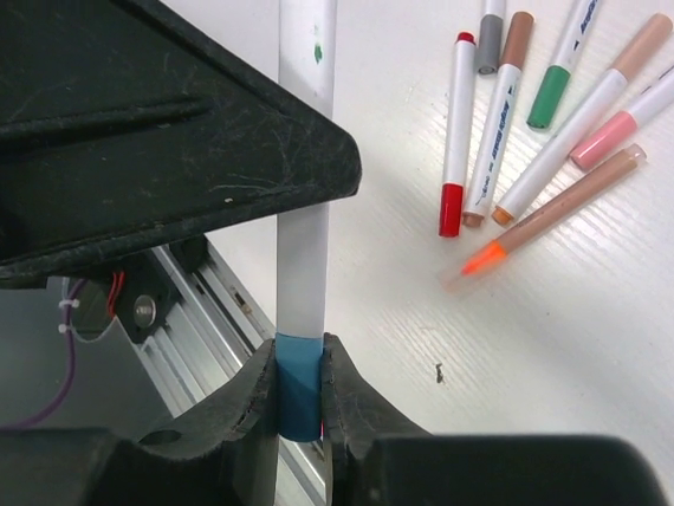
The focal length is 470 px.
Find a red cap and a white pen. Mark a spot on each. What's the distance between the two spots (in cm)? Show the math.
Red cap: pixel (452, 200), depth ~ 27.5 cm
White pen: pixel (652, 36), depth ~ 22.6 cm
Difference in the image plane ~ 11.1 cm
Depth difference = 27.5 - 22.6 = 4.9 cm
Total distance = sqrt(difference in the image plane**2 + depth difference**2) = sqrt(11.1**2 + 4.9**2) = 12.1 cm
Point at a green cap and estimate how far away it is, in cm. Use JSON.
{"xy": [557, 76], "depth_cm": 24.6}
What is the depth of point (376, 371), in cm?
30.3
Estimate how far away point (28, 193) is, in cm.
8.1
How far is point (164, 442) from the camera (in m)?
0.069
